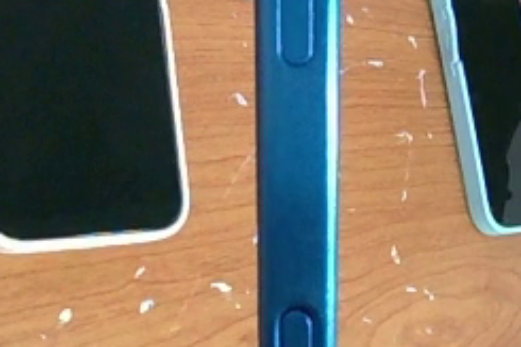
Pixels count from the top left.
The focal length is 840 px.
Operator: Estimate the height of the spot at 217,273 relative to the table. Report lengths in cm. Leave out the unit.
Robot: 0.0
